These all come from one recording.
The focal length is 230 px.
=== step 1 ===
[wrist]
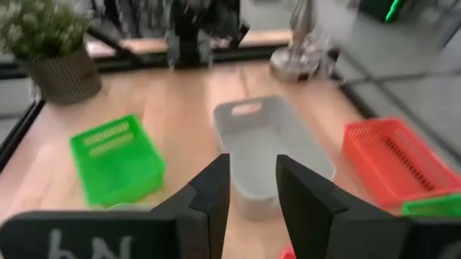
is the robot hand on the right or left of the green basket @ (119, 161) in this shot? right
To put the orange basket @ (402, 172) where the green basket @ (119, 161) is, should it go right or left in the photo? left
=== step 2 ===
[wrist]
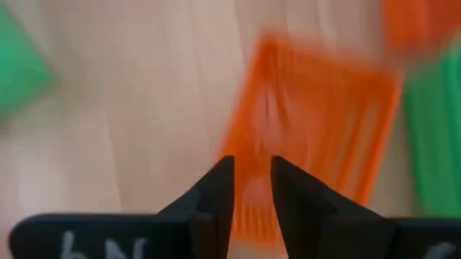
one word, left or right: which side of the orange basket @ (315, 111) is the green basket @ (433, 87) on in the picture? right
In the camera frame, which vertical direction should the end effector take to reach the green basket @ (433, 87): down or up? up
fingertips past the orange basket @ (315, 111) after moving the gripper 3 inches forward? no
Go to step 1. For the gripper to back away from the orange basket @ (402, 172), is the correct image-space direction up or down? up
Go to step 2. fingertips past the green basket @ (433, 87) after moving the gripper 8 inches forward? yes
